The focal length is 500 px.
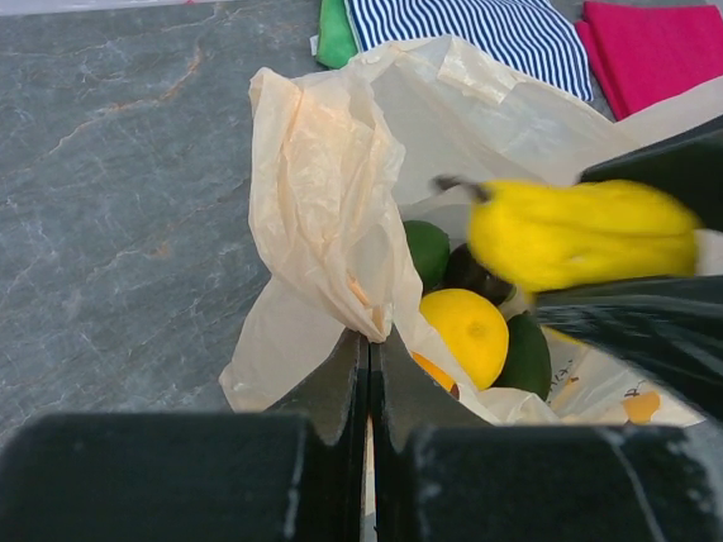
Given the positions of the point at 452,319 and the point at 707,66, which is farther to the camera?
the point at 707,66

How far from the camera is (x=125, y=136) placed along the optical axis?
455mm

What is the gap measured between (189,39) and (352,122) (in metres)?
0.457

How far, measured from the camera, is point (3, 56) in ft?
1.486

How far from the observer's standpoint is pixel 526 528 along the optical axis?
0.030 metres

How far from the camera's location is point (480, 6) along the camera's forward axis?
581 millimetres

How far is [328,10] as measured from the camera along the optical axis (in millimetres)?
530

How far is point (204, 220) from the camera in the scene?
446 millimetres

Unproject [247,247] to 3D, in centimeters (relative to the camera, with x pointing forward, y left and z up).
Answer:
(44.7, 10.1, 2.1)

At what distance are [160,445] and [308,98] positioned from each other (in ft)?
0.352

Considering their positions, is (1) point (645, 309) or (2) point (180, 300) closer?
(1) point (645, 309)

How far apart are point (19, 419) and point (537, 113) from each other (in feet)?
1.321

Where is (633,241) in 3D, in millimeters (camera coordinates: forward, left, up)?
(155, -87, 10)

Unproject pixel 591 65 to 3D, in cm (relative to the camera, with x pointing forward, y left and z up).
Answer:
(61.8, -29.5, 26.3)

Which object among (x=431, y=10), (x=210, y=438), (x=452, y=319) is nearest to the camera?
(x=210, y=438)

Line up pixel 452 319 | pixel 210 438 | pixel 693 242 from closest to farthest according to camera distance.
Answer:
pixel 210 438 < pixel 693 242 < pixel 452 319

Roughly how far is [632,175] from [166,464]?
0.187m

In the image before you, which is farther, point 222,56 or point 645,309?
point 222,56

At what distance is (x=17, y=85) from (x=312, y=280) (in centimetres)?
47.2

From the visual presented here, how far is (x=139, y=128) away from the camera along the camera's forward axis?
1.510ft

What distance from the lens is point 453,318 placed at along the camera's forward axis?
33.3 centimetres

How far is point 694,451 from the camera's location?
0.033 metres

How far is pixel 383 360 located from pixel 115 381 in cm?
34.7
